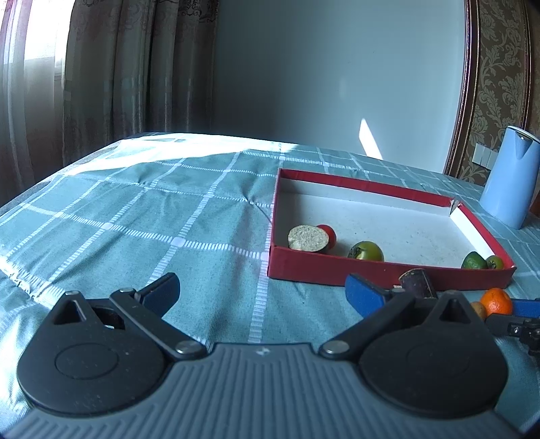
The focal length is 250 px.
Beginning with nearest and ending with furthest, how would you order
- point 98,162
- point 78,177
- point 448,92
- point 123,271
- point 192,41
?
1. point 123,271
2. point 78,177
3. point 98,162
4. point 448,92
5. point 192,41

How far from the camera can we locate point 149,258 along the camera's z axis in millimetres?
207

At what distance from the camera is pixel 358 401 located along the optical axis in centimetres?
4.0

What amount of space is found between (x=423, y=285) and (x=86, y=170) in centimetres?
50.1

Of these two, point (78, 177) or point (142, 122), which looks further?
point (142, 122)

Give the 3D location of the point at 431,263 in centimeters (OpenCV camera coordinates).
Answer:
(19.4, 5.7, 23.9)

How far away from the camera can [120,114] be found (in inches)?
28.33

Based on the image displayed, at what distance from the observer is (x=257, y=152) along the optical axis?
50.5cm

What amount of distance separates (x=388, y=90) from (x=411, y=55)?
0.708 ft

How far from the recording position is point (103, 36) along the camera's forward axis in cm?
55.1

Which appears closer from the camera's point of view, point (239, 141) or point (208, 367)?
point (208, 367)

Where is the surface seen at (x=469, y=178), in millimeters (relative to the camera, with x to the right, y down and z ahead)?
(916, -160, 824)

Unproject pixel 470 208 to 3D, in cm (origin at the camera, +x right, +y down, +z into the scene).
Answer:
(45.6, -1.3, 41.2)

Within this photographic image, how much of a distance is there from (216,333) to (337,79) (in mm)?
1129

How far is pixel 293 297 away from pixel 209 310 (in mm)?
67

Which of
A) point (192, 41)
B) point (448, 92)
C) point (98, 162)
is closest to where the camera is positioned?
point (98, 162)

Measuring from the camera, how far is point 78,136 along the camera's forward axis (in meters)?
0.66

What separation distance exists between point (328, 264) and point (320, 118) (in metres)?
1.03

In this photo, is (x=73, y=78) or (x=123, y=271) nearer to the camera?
(x=123, y=271)

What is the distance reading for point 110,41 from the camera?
0.57 meters

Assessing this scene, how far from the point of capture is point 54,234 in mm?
205

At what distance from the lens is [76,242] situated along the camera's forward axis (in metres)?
0.20

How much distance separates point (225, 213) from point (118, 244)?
12.6cm
